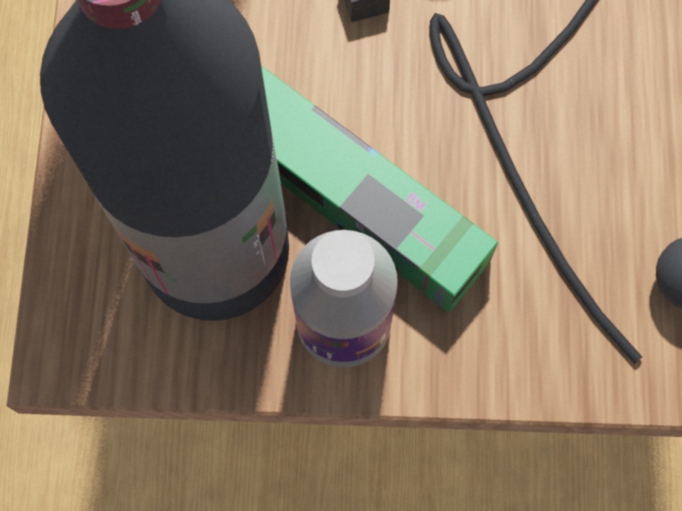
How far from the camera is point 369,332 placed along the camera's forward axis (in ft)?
1.936

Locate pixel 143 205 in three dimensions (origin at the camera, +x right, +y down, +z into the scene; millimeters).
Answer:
(-82, -21, 479)

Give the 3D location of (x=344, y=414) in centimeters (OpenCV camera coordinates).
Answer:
(0.2, 9.0, 65.0)

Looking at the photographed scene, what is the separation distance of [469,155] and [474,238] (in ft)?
0.246

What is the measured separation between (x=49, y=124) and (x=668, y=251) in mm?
375

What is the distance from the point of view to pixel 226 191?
1.604ft

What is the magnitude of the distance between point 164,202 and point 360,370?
219 millimetres

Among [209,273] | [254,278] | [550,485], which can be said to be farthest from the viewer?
[550,485]

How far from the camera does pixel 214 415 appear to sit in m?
0.659

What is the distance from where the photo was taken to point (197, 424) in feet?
5.081

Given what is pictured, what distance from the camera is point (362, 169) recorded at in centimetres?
65.3

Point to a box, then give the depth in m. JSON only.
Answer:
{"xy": [374, 198], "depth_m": 0.648}

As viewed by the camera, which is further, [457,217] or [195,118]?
[457,217]

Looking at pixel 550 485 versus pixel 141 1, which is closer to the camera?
pixel 141 1

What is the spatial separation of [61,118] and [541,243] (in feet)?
1.083

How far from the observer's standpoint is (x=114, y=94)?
41.8 cm

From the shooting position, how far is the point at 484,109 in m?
0.698

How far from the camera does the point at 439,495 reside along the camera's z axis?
4.982ft
